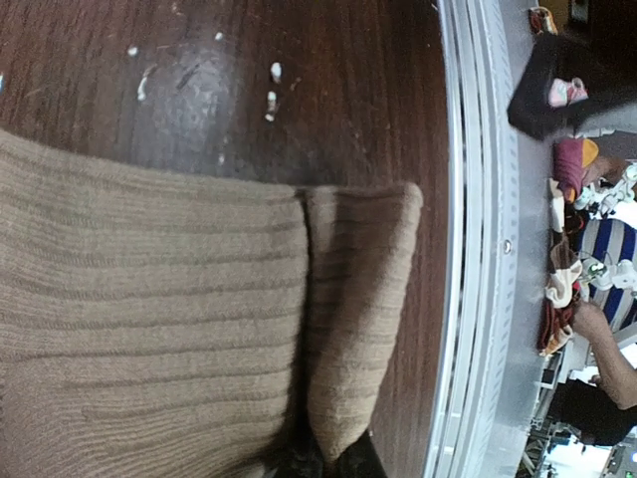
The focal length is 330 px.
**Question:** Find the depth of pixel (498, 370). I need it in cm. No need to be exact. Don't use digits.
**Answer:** twenty-four centimetres

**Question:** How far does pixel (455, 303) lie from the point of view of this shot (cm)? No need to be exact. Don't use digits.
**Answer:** sixteen centimetres

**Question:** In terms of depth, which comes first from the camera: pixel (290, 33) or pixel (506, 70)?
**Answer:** pixel (290, 33)

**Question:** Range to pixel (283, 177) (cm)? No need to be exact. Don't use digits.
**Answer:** eight centimetres

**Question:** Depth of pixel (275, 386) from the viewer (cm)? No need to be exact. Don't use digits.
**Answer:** seven centimetres

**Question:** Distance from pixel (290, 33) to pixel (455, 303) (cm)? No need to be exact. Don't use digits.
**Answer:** fourteen centimetres

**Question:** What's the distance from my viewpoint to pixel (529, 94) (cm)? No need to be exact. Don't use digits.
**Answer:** nine centimetres

